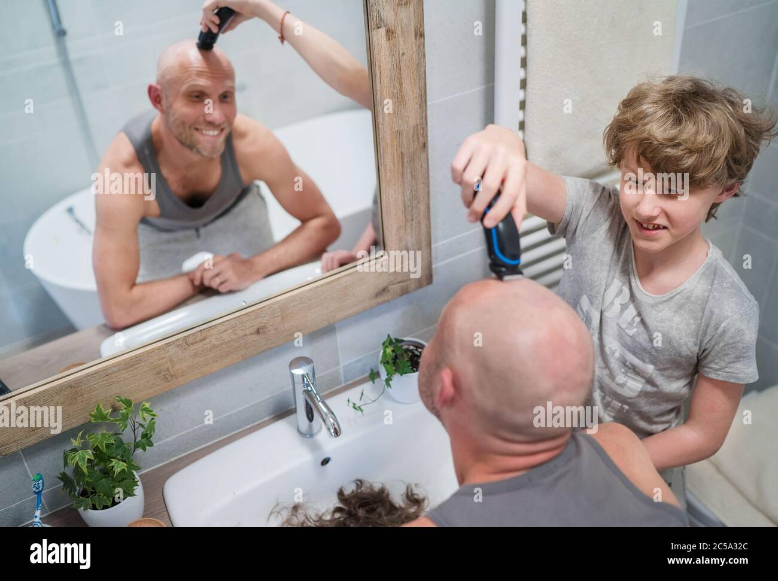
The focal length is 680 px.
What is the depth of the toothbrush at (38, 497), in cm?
109.7
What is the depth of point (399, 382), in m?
1.352
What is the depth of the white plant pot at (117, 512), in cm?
110.9
